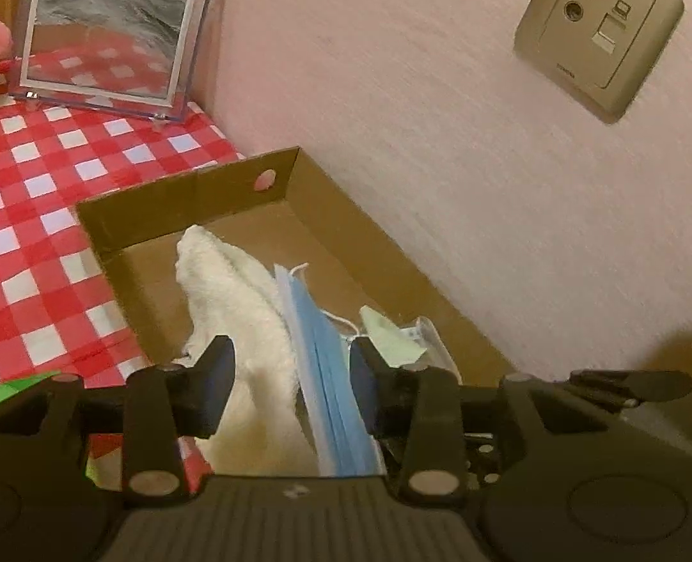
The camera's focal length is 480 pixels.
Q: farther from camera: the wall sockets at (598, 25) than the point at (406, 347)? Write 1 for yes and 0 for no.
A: 0
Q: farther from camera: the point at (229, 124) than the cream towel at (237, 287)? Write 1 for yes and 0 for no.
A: 1
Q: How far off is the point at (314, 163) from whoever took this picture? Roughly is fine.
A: Approx. 42 cm.
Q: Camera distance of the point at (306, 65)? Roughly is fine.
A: Approx. 40 cm.
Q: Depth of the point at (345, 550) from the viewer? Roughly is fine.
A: Approx. 5 cm.
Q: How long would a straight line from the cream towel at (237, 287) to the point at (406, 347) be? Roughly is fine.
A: Approx. 11 cm.
